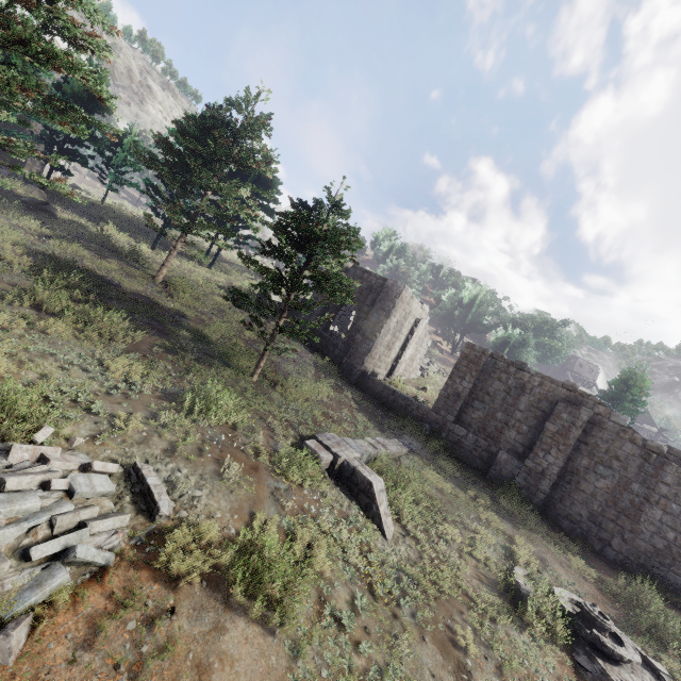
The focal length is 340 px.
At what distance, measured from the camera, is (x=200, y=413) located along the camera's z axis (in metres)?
8.82

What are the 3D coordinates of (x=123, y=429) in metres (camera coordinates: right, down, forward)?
(-4.69, 1.93, 7.38)

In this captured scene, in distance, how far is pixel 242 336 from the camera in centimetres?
1673

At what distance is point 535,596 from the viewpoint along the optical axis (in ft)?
29.7

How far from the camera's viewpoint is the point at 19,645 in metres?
3.73

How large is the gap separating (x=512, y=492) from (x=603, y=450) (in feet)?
14.0

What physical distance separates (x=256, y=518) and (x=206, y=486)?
122 centimetres

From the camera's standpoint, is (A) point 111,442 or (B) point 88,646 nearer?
(B) point 88,646

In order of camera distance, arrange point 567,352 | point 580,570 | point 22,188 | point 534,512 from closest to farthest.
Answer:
point 580,570 → point 534,512 → point 22,188 → point 567,352

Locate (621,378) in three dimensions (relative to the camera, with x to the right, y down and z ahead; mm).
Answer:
(28930, 3883, 35000)

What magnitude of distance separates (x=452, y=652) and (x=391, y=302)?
16440mm

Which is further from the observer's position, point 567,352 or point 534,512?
point 567,352

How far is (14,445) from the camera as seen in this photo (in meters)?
5.33

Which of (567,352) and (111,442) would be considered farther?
(567,352)

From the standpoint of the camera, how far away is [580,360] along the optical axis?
6825 cm

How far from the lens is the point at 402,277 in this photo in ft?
242

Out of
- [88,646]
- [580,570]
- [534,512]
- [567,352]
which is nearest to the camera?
[88,646]

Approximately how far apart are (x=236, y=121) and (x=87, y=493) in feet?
55.7

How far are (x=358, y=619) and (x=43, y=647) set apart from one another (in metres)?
4.83

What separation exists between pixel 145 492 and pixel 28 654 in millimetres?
2502

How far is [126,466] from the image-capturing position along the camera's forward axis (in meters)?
6.50

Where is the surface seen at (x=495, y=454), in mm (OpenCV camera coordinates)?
(7730, 5711, 17000)

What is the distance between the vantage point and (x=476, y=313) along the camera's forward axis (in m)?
56.9
